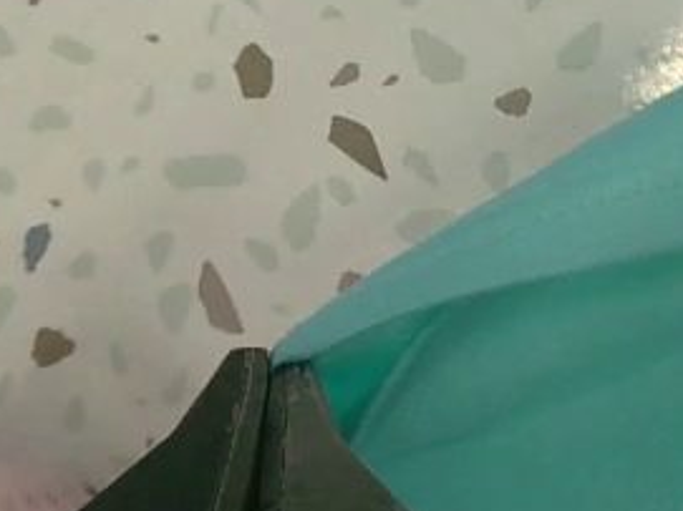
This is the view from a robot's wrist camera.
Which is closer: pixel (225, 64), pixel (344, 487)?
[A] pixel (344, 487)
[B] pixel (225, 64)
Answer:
[A]
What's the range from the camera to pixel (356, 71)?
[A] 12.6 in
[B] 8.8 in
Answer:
[A]
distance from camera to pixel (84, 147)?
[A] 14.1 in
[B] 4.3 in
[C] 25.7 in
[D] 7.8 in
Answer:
[A]
